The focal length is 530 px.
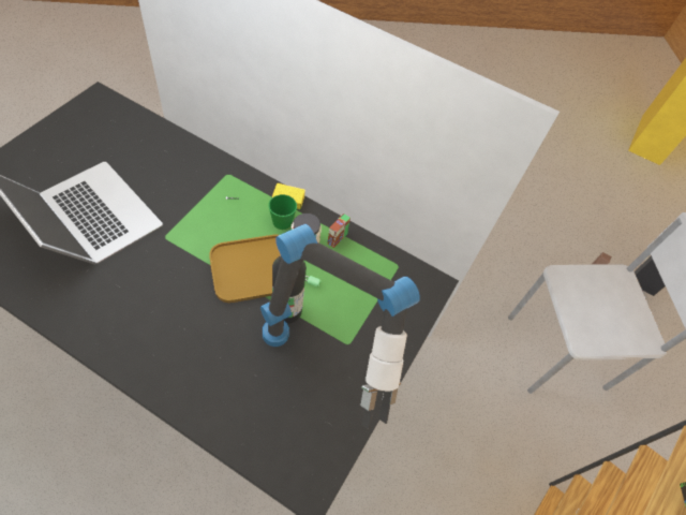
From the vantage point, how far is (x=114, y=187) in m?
1.728

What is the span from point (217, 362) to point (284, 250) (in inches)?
23.04

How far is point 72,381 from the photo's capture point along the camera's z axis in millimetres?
2292

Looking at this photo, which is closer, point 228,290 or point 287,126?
point 228,290

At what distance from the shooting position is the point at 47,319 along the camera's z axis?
147.0 cm

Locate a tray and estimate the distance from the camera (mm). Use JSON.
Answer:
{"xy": [243, 268], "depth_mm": 1623}

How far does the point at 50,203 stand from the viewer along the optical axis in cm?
166.7

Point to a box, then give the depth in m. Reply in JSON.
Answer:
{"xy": [338, 230], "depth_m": 1.638}

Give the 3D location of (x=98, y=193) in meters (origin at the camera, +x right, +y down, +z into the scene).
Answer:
(-0.784, -0.204, 1.707)

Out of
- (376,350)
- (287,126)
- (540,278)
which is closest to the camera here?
(376,350)

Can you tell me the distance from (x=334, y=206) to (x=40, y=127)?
111.9 centimetres

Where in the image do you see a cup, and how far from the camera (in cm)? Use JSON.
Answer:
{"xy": [282, 207], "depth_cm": 172.9}

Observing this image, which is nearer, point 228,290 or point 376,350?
point 376,350

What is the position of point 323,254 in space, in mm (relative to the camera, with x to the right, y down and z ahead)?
(-37, -5, 1008)

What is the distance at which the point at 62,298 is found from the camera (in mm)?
1508

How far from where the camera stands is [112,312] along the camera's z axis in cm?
150.1

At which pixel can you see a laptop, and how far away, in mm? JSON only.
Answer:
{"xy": [83, 214], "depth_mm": 1657}

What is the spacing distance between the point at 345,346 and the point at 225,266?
1.439 feet

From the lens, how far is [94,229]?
5.357ft

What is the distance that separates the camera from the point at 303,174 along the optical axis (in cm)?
221.2

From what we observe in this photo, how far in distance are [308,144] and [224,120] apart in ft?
1.405
